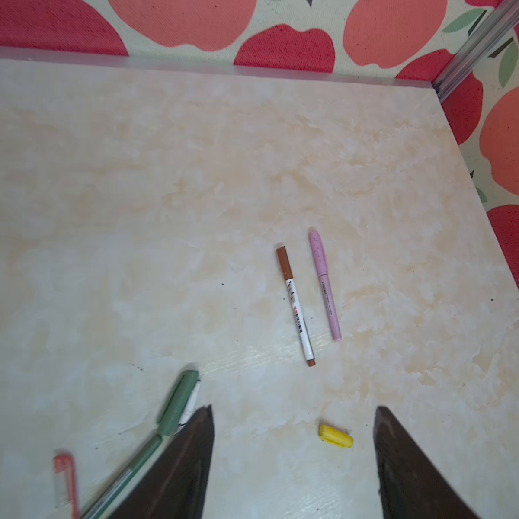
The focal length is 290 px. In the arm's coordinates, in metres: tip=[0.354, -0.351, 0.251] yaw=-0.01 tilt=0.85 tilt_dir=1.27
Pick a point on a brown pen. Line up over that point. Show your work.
Brown pen: pixel (295, 306)
Going straight down, the gripper lands at: (219, 382)
Offset right in the image ≈ 0.085 m
Offset up in the image ≈ 0.079 m
Image right, in the arm's axes = (cos(yaw), sin(yaw)) = (cos(-0.01), sin(-0.01)) = (1.000, -0.010)
Image up, in the arm's axes = (-sin(yaw), cos(yaw)) = (0.010, 1.000)
Move = offset right × image right + offset up × image up = 0.085 × (1.000, -0.010) + 0.079 × (0.010, 1.000) = (0.086, 0.078) m
Target = tip + move = (0.354, -0.351) + (0.086, 0.078) = (0.440, -0.273) m
Length of the move = √(0.086² + 0.078²) = 0.116 m
Lined up to begin with (within 0.02 m)? 0.116 ≥ 0.02, so no
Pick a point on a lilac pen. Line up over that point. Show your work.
Lilac pen: pixel (325, 285)
Going straight down, the gripper lands at: (219, 382)
Offset right in the image ≈ 0.125 m
Offset up in the image ≈ 0.105 m
Image right, in the arm's axes = (cos(yaw), sin(yaw)) = (cos(-0.01), sin(-0.01)) = (1.000, -0.010)
Image up, in the arm's axes = (-sin(yaw), cos(yaw)) = (0.010, 1.000)
Move = offset right × image right + offset up × image up = 0.125 × (1.000, -0.010) + 0.105 × (0.010, 1.000) = (0.126, 0.104) m
Target = tip + move = (0.354, -0.351) + (0.126, 0.104) = (0.480, -0.247) m
Length of the move = √(0.126² + 0.104²) = 0.163 m
Lined up to begin with (within 0.02 m)? 0.163 ≥ 0.02, so no
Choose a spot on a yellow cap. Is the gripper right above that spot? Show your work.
Yellow cap: pixel (335, 436)
Going straight down, the gripper lands at: (219, 382)
Offset right in the image ≈ 0.130 m
Offset up in the image ≈ -0.055 m
Image right, in the arm's axes = (cos(yaw), sin(yaw)) = (cos(-0.01), sin(-0.01)) = (1.000, -0.010)
Image up, in the arm's axes = (-sin(yaw), cos(yaw)) = (0.010, 1.000)
Move = offset right × image right + offset up × image up = 0.130 × (1.000, -0.010) + (-0.055) × (0.010, 1.000) = (0.129, -0.056) m
Target = tip + move = (0.354, -0.351) + (0.129, -0.056) = (0.483, -0.407) m
Length of the move = √(0.129² + (-0.056)²) = 0.141 m
Lined up (within 0.02 m)? 0.141 ≥ 0.02, so no
